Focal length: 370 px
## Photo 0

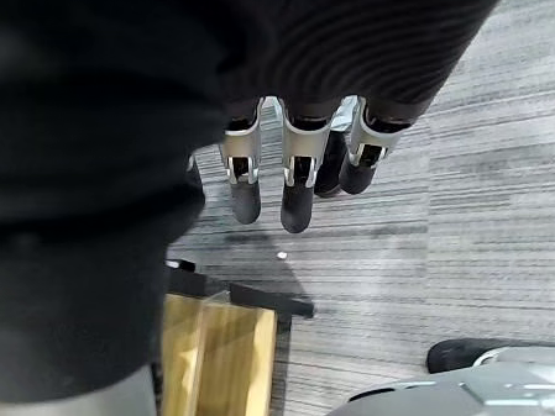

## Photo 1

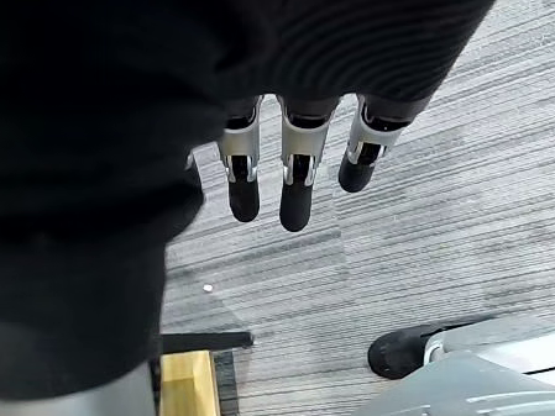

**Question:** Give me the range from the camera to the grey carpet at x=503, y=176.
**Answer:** 53 cm

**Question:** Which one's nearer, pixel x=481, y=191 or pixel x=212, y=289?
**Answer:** pixel x=481, y=191

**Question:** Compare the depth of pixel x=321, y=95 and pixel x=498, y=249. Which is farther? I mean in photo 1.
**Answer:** pixel x=498, y=249

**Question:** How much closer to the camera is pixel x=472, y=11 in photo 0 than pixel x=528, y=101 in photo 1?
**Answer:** 48 cm

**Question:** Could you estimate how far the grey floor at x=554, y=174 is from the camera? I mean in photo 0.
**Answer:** 52 cm

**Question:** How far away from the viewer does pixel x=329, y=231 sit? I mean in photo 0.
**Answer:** 65 cm

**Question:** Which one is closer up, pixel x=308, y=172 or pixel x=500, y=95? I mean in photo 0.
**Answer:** pixel x=308, y=172

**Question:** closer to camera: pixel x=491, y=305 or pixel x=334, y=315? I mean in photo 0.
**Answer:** pixel x=491, y=305

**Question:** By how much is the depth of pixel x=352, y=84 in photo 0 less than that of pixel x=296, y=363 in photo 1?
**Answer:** 47 cm

